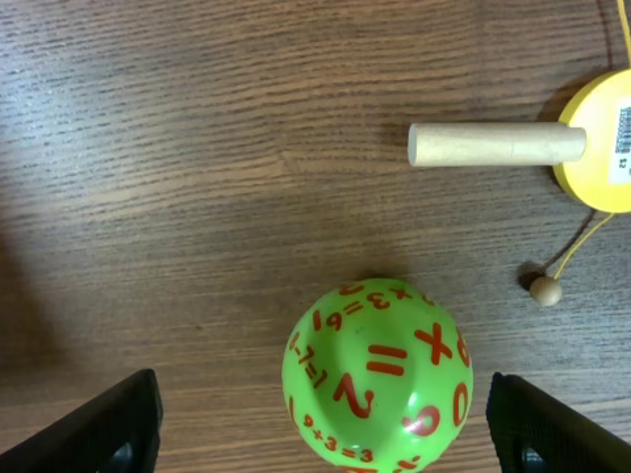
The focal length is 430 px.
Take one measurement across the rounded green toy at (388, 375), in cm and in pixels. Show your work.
Real span: about 6.0 cm
Edges: (283, 375), (472, 375)
Span in the image = 472 - 283 = 189 px
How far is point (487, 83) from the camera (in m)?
0.153
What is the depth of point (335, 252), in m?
0.173
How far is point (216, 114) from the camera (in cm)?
15.8
